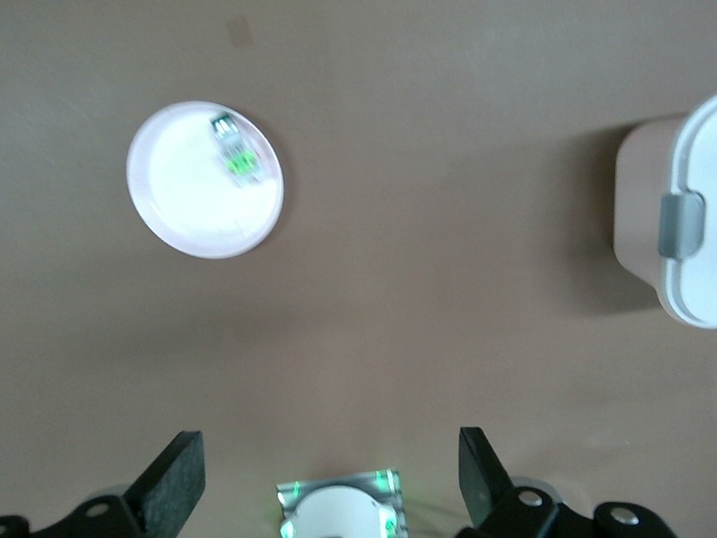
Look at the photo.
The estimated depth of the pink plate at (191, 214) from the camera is 55.0 cm.
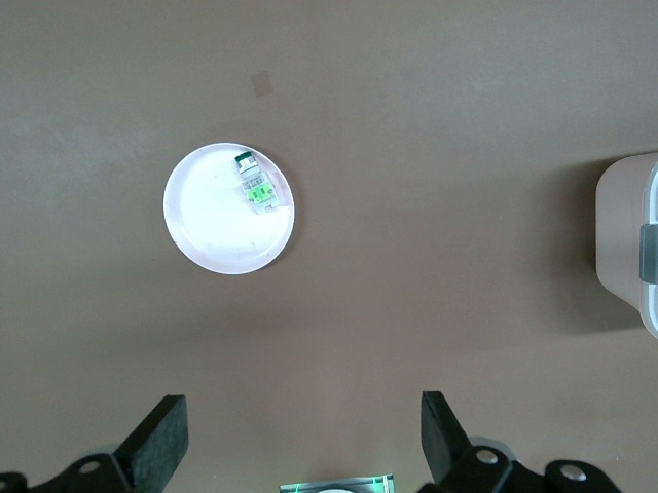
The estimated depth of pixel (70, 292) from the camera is 60.9 cm.
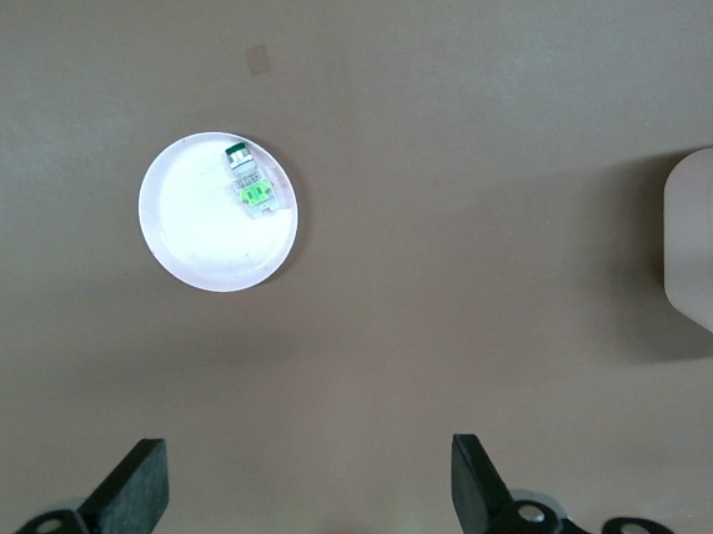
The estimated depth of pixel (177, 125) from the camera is 54.5 cm.
